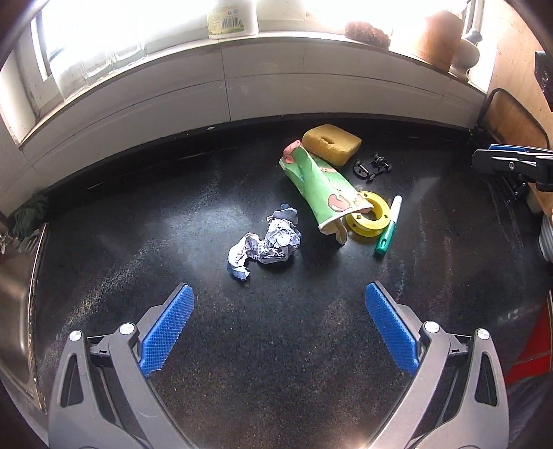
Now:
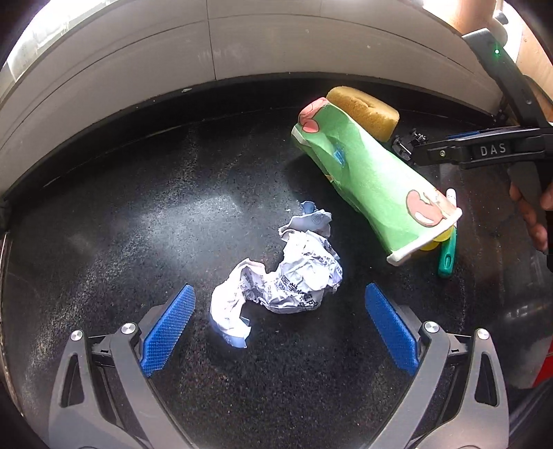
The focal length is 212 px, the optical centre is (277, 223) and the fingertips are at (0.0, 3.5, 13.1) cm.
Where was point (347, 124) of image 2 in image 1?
[306, 159]
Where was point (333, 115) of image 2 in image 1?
[300, 152]
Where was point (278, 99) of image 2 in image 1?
[276, 135]
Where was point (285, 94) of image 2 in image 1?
[279, 131]
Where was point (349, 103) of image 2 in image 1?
[316, 142]
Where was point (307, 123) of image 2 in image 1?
[287, 157]
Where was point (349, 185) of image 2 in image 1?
[305, 193]
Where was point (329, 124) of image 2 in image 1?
[298, 158]
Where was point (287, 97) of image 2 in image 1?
[281, 133]
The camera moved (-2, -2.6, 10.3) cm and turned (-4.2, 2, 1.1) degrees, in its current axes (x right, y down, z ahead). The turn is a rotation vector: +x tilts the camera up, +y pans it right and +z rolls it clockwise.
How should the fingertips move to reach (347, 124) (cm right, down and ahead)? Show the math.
Same point in image 1: (306, 159)
Lens distortion: too large to triangulate
Estimated depth: about 11.7 cm
Right of the camera: about 4.3 cm
Down from the camera: about -6.2 cm
From the fingertips = (right, down, depth) - fingertips = (4.3, -6.2, 11.7) - (0.0, 3.5, 13.1) = (4.3, -9.7, -1.4) cm
Between the fingers? no
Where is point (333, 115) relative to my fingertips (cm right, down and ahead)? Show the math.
Same point in image 1: (300, 152)
Lens distortion: too large to triangulate
Estimated depth: about 12.8 cm
Right of the camera: about 3.8 cm
Down from the camera: about -7.4 cm
From the fingertips = (right, down, depth) - fingertips = (3.8, -7.4, 12.8) - (0.0, 3.5, 13.1) = (3.8, -10.9, -0.3) cm
Between the fingers? no
